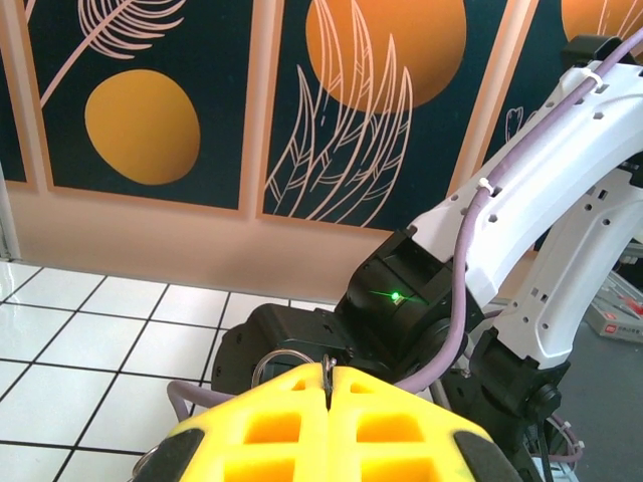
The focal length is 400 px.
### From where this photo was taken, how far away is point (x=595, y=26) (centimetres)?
57.0 centimetres.

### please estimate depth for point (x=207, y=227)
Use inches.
27.6 inches.

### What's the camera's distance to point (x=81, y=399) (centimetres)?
43.9 centimetres.

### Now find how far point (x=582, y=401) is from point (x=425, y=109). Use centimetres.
48.6 centimetres.

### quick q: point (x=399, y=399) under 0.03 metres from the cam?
Nope.

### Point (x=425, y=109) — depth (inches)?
24.4 inches.

